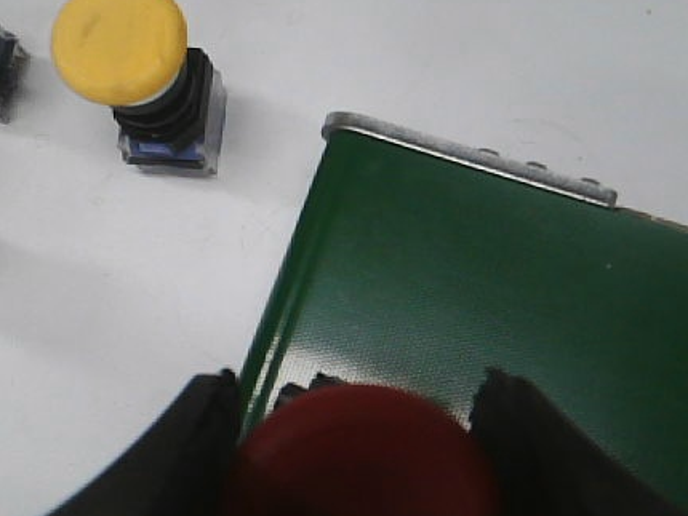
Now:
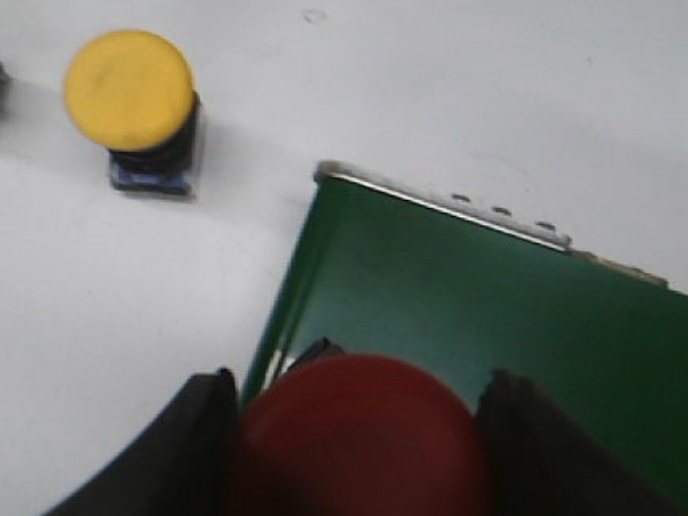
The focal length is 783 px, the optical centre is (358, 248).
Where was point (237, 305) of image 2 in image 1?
[257, 288]
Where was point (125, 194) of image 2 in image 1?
[141, 169]
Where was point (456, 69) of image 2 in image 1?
[499, 28]
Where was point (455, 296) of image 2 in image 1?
[479, 261]
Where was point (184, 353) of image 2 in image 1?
[200, 339]
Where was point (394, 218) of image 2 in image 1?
[409, 173]
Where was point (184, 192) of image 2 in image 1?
[200, 165]
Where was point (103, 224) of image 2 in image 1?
[118, 203]
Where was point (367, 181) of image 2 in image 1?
[378, 132]
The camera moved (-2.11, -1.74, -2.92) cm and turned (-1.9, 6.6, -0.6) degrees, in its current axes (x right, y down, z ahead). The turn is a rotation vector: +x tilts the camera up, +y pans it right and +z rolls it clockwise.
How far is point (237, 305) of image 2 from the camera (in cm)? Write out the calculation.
Same point in image 1: (257, 288)
Lens distortion: small
With the camera's turn undone = (257, 288) rotated by (1.9, -6.6, 0.6) degrees = (163, 261)
Parallax in x = 163 − 237 = -74 px
Pixels from centre = 163 − 358 = -195 px
Depth = (focal length × move right − pixels from centre × move ahead) ÷ parallax = (783 × (-2.11) − (-195) × (-2.92)) ÷ (-74) = (-1652.13 − 569.4) ÷ (-74) = -2221.53 ÷ (-74) = 30.0 cm
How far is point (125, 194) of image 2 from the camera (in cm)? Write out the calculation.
Same point in image 1: (141, 169)
Lens distortion: small
With the camera's turn undone = (141, 169) rotated by (1.9, -6.6, 0.6) degrees = (40, 136)
Parallax in x = 40 − 125 = -85 px
Pixels from centre = 40 − 358 = -318 px
Depth = (focal length × move right − pixels from centre × move ahead) ÷ parallax = (783 × (-2.11) − (-318) × (-2.92)) ÷ (-85) = (-1652.13 − 928.56) ÷ (-85) = -2580.69 ÷ (-85) = 30.4 cm
